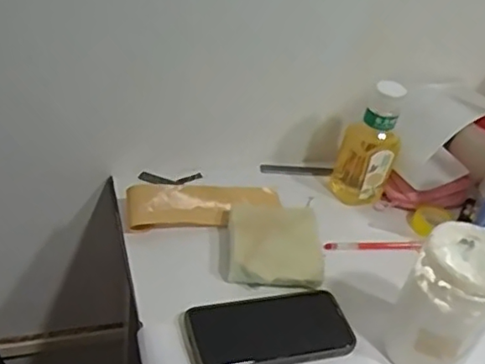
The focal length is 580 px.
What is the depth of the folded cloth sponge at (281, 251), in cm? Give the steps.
Endpoints: (228, 247), (323, 247)
Physical size ≈ 10.9 cm
Apparent size = 323 − 228 = 95 px
Depth = focal length × physical size / apparent size = 580 × 10.9 / 95 = 66.5 cm
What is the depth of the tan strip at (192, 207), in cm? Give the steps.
Endpoints: (125, 205), (279, 205)
Physical size ≈ 18.8 cm
Apparent size = 279 − 125 = 154 px
Depth = focal length × physical size / apparent size = 580 × 18.8 / 154 = 70.8 cm
